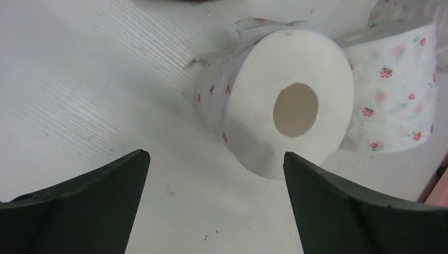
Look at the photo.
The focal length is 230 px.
Tell me the width of the pink-dotted roll in the real world. [inches] Answer: 4.1 inches.
The pink-dotted roll — depth (inches)? Answer: 6.5 inches.
